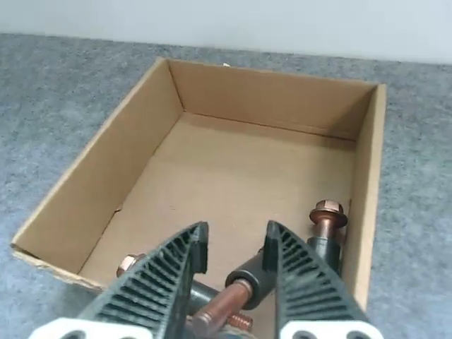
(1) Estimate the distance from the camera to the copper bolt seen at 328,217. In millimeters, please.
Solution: 174 mm
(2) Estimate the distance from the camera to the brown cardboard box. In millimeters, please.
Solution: 233 mm
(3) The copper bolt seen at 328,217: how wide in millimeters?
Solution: 16 mm
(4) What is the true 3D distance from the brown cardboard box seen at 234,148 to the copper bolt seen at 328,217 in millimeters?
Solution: 89 mm
